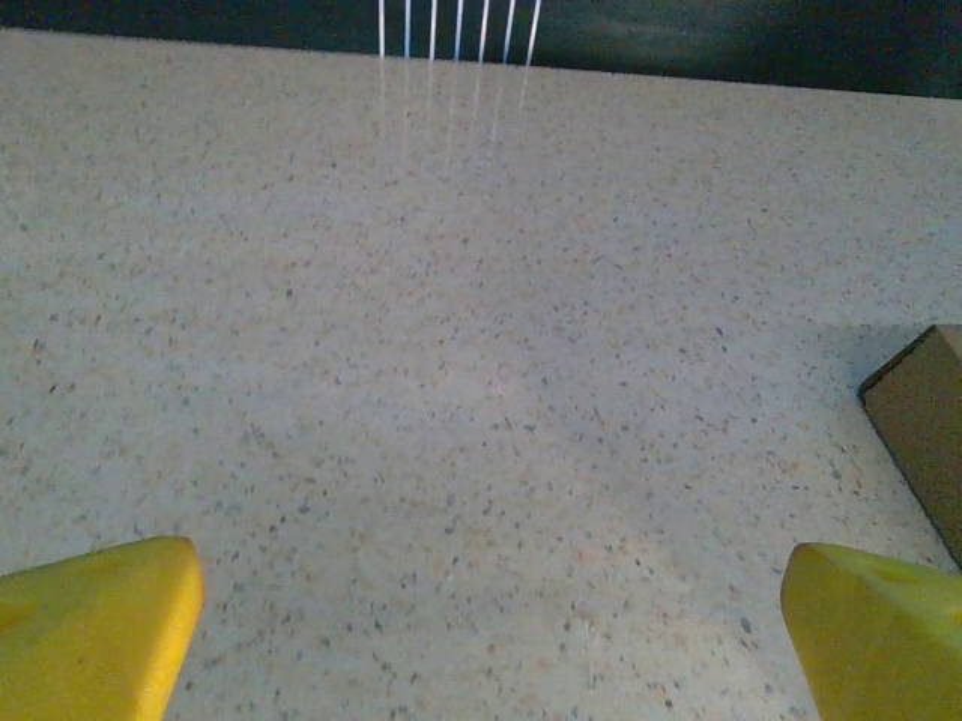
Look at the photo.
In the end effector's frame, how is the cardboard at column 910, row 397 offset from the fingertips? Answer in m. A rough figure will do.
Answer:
0.18 right, then 0.05 down, then 0.15 forward
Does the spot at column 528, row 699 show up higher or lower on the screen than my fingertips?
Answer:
Lower.
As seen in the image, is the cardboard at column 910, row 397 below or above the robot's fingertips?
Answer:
Above.
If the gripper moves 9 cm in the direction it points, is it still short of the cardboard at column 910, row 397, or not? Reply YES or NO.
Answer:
YES.
